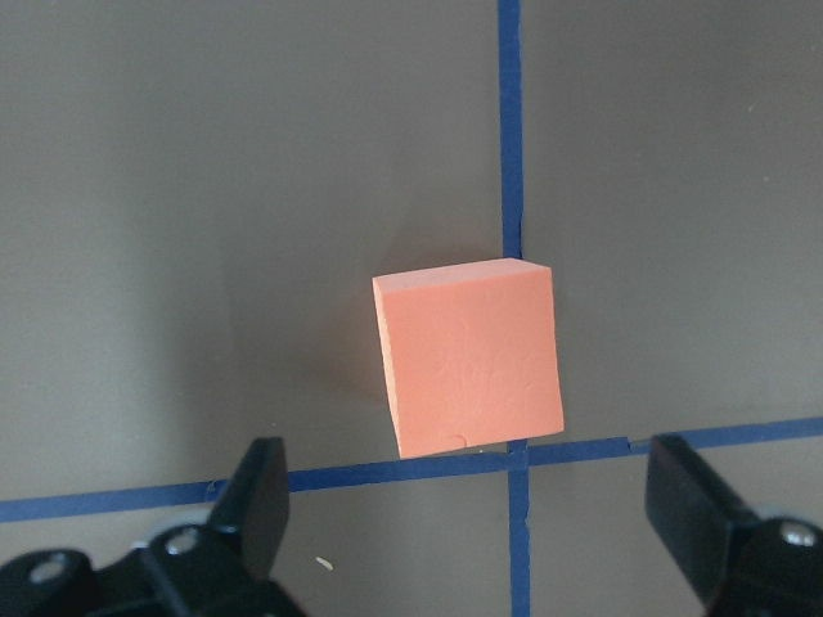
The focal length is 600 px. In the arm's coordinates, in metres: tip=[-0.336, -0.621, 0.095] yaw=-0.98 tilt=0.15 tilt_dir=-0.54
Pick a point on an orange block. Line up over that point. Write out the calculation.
Orange block: pixel (470, 359)
Where the gripper would land: (436, 393)
Error right in the picture ≈ 0.012 m
Error up in the picture ≈ 0.011 m
Picture right, in the arm's axes = (cos(yaw), sin(yaw)) = (cos(-0.98), sin(-0.98)) = (0.557, -0.830)
Picture up, in the arm's axes = (-sin(yaw), cos(yaw)) = (0.830, 0.557)
Move = error right × picture right + error up × picture up = 0.012 × (0.557, -0.830) + 0.011 × (0.830, 0.557) = (0.016, -0.004) m
New position = tip + move = (-0.336, -0.621) + (0.016, -0.004) = (-0.320, -0.625) m
Distance to move = √(0.016² + (-0.004)²) = 0.016 m
Lined up to begin with (within 0.02 m)? 0.016 < 0.02, so yes
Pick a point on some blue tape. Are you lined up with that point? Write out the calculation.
Blue tape: pixel (511, 129)
Where the gripper would land: (436, 393)
Error right in the picture ≈ 0.042 m
Error up in the picture ≈ 0.099 m
Picture right, in the arm's axes = (cos(yaw), sin(yaw)) = (cos(-0.98), sin(-0.98)) = (0.557, -0.830)
Picture up, in the arm's axes = (-sin(yaw), cos(yaw)) = (0.830, 0.557)
Move = error right × picture right + error up × picture up = 0.042 × (0.557, -0.830) + 0.099 × (0.830, 0.557) = (0.106, 0.020) m
New position = tip + move = (-0.336, -0.621) + (0.106, 0.020) = (-0.230, -0.601) m
Distance to move = √(0.106² + 0.020²) = 0.108 m
Lined up (within 0.02 m)? 0.108 ≥ 0.02, so no
